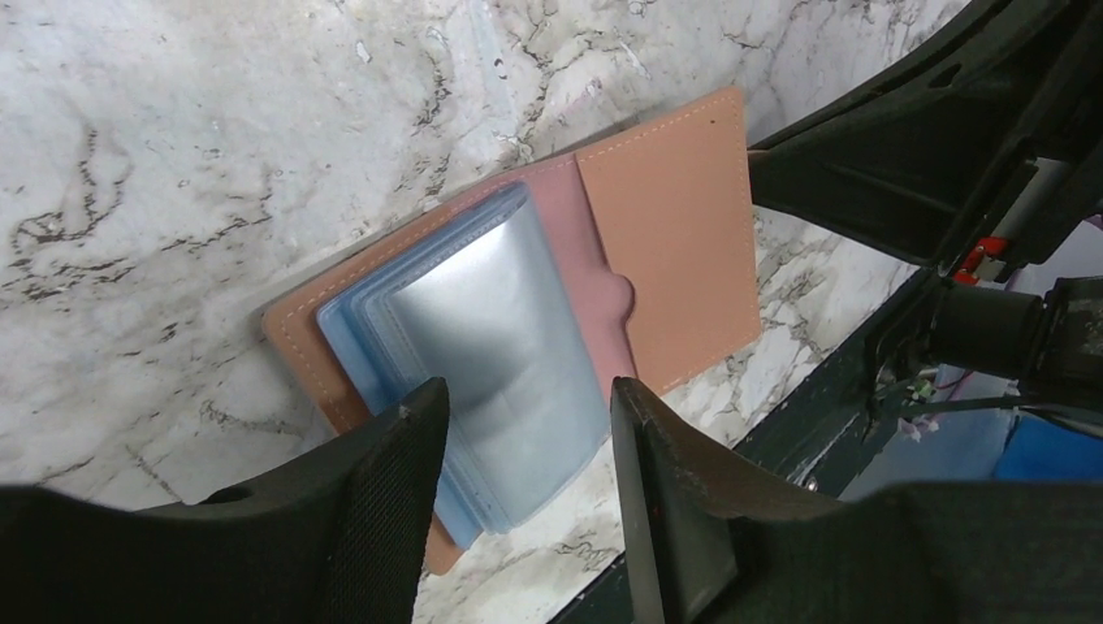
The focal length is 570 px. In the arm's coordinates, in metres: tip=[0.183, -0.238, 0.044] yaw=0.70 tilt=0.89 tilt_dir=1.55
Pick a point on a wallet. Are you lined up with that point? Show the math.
Wallet: at (641, 198)
Where the gripper would land if lowered straight down: (491, 371)
Error right in the image ≈ 0.053 m
Error up in the image ≈ 0.048 m
Image right, in the arm's axes = (cos(yaw), sin(yaw)) = (cos(0.70), sin(0.70)) = (0.765, 0.644)
Image up, in the arm's axes = (-sin(yaw), cos(yaw)) = (-0.644, 0.765)
Move = error right * image right + error up * image up = 0.053 * (0.765, 0.644) + 0.048 * (-0.644, 0.765) = (0.010, 0.071) m
Target = tip + move = (0.183, -0.238) + (0.010, 0.071) = (0.193, -0.167) m
Distance to move = sqrt(0.010^2 + 0.071^2) = 0.072 m
Lined up (within 0.02 m)? 0.072 >= 0.02, so no
